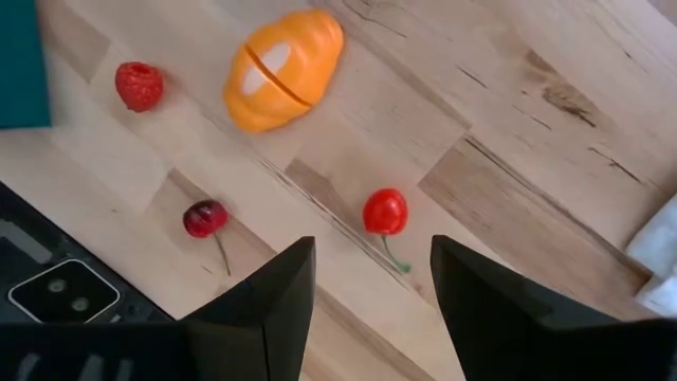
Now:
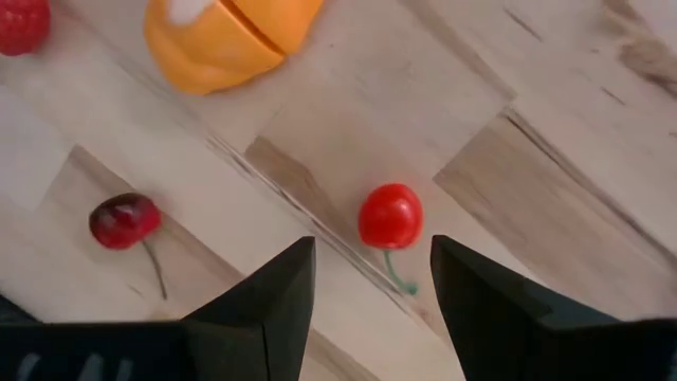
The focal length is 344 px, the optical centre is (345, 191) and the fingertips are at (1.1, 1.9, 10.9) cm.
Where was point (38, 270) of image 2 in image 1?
[142, 254]
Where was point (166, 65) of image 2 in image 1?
[236, 116]
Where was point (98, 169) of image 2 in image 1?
[187, 184]
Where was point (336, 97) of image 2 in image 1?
[346, 131]
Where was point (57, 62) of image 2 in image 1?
[164, 115]
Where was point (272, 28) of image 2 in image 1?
[301, 91]
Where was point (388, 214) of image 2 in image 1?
[383, 209]
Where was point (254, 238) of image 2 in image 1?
[291, 230]
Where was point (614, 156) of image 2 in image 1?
[548, 165]
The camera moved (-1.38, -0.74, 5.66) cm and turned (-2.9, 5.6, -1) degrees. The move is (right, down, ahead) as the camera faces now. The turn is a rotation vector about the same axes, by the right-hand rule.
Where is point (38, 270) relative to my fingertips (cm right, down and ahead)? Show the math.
In image 1: (142, 254)
Lens distortion: small
Without the rotation = (142, 254) rotated by (2.9, -5.6, 1) degrees = (95, 236)
Parallax in x = 95 - 38 = 57 px
Pixels from centre = 95 - 345 = -250 px
Depth = (focal length * move right - pixels from centre * move ahead) / parallax = (344 * (-1.38) - (-250) * 5.66) / 57 = (-474.72 - (-1415)) / 57 = 940.28 / 57 = 16.5 cm
Right of the camera ~ -14.9 cm
Down from the camera ~ 3.9 cm
Offset = (right, down, depth) - fingertips = (-14.9, 3.9, 16.5) - (1.1, 1.9, 10.9) = (-16.0, 2.0, 5.6) cm
Is that point where the fingertips would close? no
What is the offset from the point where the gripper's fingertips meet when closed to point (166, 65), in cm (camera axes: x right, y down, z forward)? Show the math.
In image 1: (236, 116)
Lens distortion: small
Without the rotation = (236, 116) rotated by (2.9, -5.6, 1) degrees = (198, 92)
Parallax in x = 198 - 166 = 32 px
Pixels from centre = 198 - 345 = -147 px
Depth = (focal length * move right - pixels from centre * move ahead) / parallax = (344 * (-1.38) - (-147) * 5.66) / 32 = (-474.72 - (-832.02)) / 32 = 357.3 / 32 = 11.2 cm
Right of the camera = (x - centre x) * depth / focal length = (166 - 345) * 11.2 / 344 = -5.8 cm
Down from the camera = (y - centre y) * depth / focal length = (65 - 191) * 11.2 / 344 = -4.1 cm
Offset = (right, down, depth) - fingertips = (-5.8, -4.1, 11.2) - (1.1, 1.9, 10.9) = (-6.9, -6.0, 0.3) cm
Is that point where the fingertips would close? no
